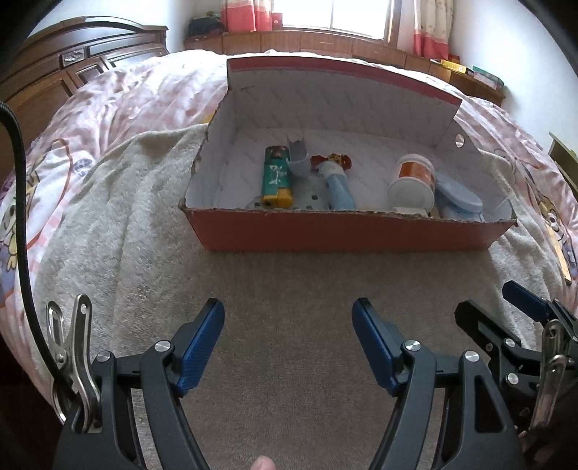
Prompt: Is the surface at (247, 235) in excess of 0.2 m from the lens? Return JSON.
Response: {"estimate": false}

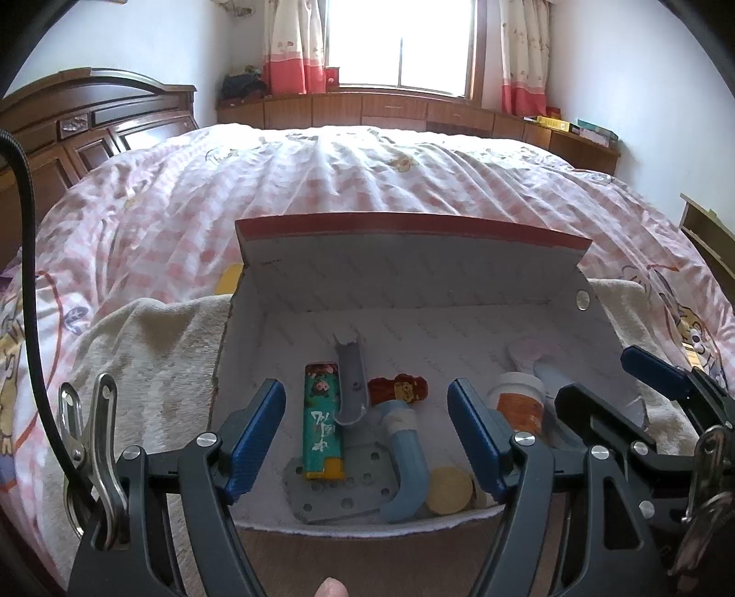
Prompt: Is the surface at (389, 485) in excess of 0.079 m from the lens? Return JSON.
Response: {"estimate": true}

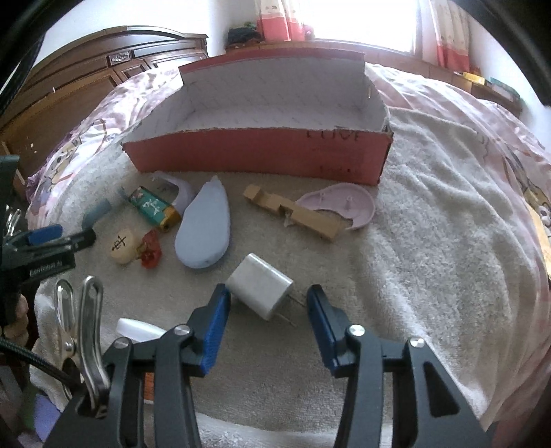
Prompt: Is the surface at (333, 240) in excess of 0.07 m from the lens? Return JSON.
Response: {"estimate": true}

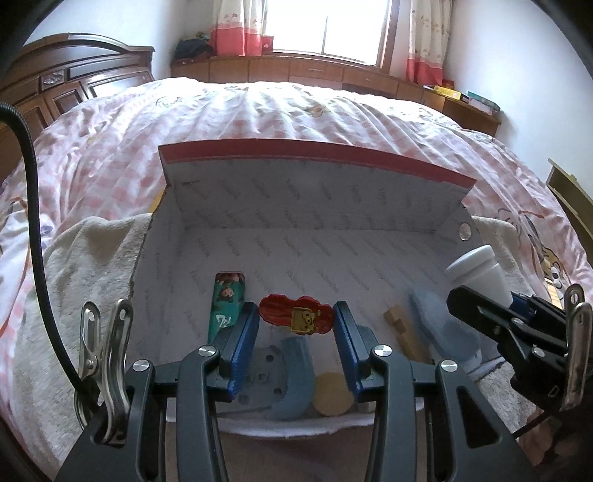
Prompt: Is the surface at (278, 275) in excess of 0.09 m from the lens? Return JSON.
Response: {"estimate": true}

